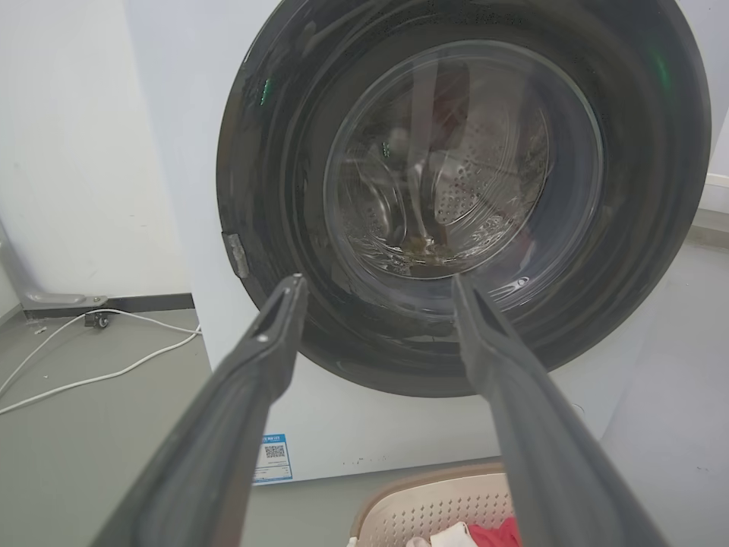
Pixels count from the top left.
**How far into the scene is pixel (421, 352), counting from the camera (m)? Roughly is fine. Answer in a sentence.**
It's about 0.47 metres away.

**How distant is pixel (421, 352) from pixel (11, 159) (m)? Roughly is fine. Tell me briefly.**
1.06 metres

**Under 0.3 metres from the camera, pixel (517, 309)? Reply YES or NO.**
NO

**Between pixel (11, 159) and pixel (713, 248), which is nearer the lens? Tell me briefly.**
Should be pixel (11, 159).

